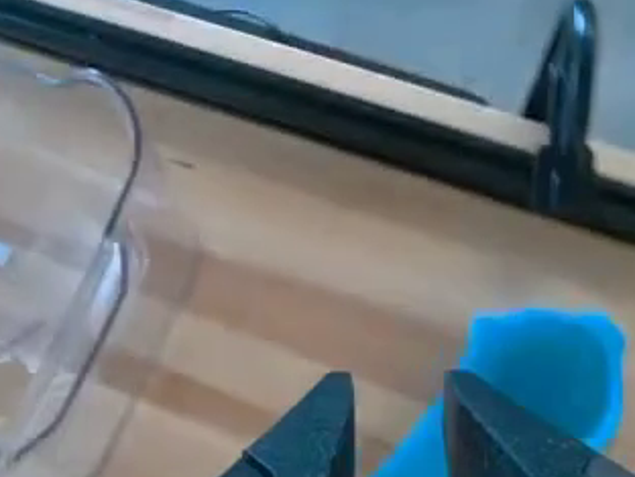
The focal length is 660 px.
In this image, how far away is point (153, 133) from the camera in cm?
33.5

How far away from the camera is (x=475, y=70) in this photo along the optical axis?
1.260m

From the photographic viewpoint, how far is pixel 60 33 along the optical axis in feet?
1.143

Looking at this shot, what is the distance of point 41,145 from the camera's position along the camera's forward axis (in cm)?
33.9

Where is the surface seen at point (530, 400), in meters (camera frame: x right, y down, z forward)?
(0.083, 0.063, 0.251)

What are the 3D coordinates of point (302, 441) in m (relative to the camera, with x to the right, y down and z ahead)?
(-0.002, 0.024, 0.077)

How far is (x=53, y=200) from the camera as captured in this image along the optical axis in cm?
33.0

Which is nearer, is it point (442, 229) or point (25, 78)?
point (442, 229)

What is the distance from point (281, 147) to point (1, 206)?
0.142m

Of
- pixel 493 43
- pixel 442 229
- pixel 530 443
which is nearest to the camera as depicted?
pixel 530 443

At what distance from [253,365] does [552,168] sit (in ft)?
0.511

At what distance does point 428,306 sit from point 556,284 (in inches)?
2.29

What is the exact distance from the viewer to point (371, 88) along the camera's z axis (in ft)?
1.043

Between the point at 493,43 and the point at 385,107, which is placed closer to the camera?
the point at 385,107

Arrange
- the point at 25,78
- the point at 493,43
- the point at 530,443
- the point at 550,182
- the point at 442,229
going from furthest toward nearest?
the point at 493,43, the point at 25,78, the point at 442,229, the point at 550,182, the point at 530,443

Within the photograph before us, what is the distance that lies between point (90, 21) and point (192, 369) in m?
0.182

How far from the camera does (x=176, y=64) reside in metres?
0.335

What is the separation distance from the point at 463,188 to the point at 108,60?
0.188 m

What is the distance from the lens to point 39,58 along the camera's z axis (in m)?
0.354

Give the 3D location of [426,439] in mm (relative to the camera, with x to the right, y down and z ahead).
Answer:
(43, 79, 254)

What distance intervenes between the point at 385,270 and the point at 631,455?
132 millimetres

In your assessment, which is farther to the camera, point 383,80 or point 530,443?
point 383,80

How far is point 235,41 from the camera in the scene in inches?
13.22
